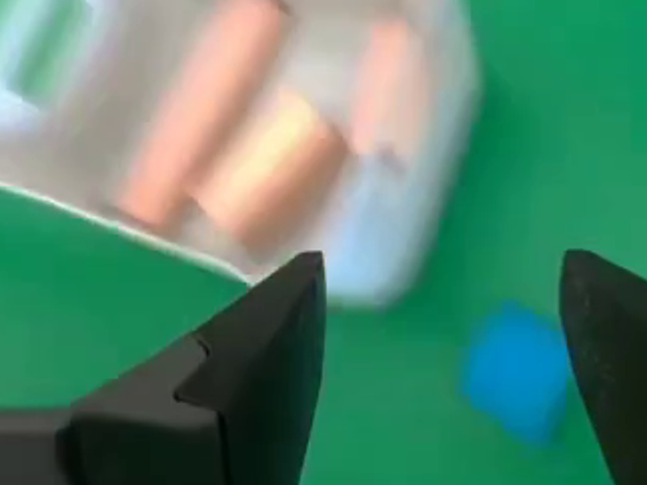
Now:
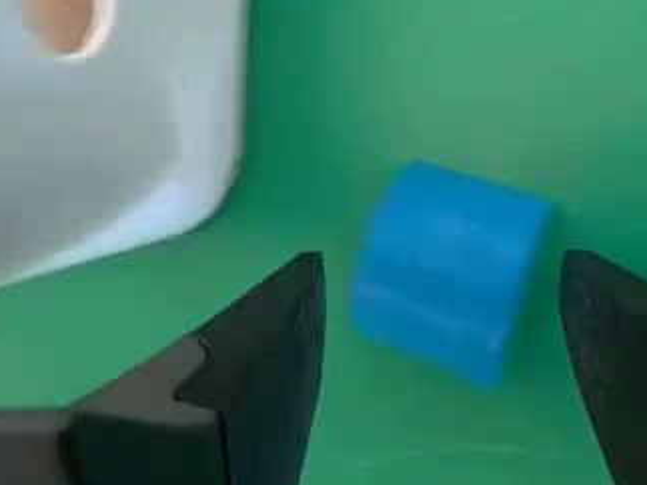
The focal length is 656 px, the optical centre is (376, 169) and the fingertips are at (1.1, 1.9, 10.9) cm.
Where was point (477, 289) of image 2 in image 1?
[534, 380]
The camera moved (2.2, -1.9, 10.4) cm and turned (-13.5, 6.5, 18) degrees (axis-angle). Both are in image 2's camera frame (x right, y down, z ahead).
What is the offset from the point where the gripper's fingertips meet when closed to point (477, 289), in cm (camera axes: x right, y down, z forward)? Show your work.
Same point in image 1: (534, 380)
Lens distortion: small
Corrected for the turn = (534, 380) rotated by (13.5, -6.5, -18) degrees = (484, 174)
Parallax in y = 174 - 289 = -115 px
Pixels from centre = 174 - 169 = 5 px
Depth = (focal length * move down - pixels from centre * move ahead) / parallax = (656 * (-1.9) - 5 * 10.4) / (-115) = (-1246.4 - 52) / (-115) = -1298.4 / (-115) = 11.3 cm
Right of the camera = (x - centre x) * depth / focal length = (477 - 376) * 11.3 / 656 = 1.7 cm
Down from the camera = (y - centre y) * depth / focal length = (289 - 169) * 11.3 / 656 = 2.1 cm
Offset = (right, down, depth) - fingertips = (1.7, 2.1, 11.3) - (1.1, 1.9, 10.9) = (0.6, 0.2, 0.4) cm
If I closed now, would that point be between the fingertips? yes
